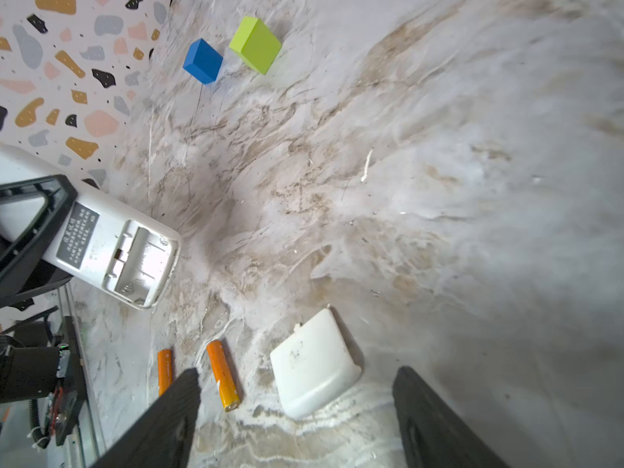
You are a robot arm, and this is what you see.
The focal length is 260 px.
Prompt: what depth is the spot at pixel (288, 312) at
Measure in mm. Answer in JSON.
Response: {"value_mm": 160}

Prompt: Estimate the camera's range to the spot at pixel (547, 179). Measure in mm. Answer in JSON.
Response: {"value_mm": 104}

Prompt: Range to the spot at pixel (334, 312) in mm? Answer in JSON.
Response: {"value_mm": 142}

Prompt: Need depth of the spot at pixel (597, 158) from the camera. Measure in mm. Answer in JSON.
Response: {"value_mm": 97}

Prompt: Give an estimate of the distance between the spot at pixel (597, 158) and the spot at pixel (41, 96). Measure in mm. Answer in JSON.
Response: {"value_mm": 792}

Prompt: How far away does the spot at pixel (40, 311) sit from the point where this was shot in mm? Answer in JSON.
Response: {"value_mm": 538}

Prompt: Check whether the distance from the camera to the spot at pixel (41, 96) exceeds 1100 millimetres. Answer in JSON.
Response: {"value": false}

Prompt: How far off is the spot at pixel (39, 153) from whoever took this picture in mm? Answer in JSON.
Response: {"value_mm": 512}

